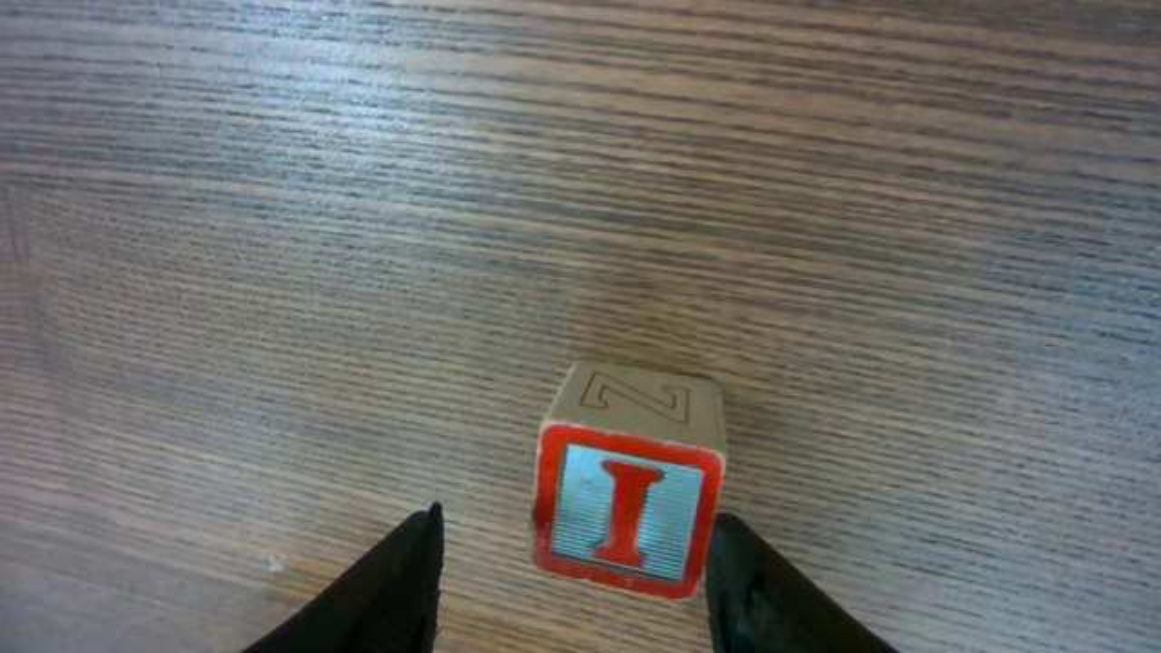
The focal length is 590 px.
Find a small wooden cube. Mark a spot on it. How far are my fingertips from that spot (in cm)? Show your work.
Where the fingertips would meet: pixel (573, 540), depth ≈ 9.5 cm
Small wooden cube: pixel (630, 456), depth ≈ 9.4 cm
Ahead = object depth - fingertip depth = 9.4 - 9.5 = -0.1 cm
Right of the fingertips ≈ 0.9 cm
Down from the fingertips ≈ -1.4 cm
Distance = sqrt(ahead^2 + right^2 + down^2) = sqrt((-0.1)^2 + 0.9^2 + (-1.4)^2) = 1.7 cm
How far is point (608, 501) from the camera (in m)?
0.10
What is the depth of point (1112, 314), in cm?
10.2
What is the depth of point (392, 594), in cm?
7.0
